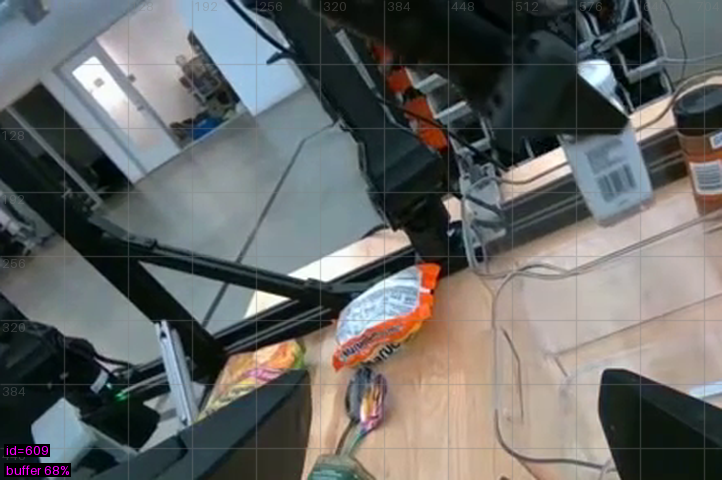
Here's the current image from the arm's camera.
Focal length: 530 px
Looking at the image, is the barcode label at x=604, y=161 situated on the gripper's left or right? Right
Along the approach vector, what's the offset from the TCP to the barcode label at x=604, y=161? About 264 millimeters
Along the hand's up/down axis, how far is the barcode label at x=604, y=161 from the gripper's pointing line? 17 millimeters up
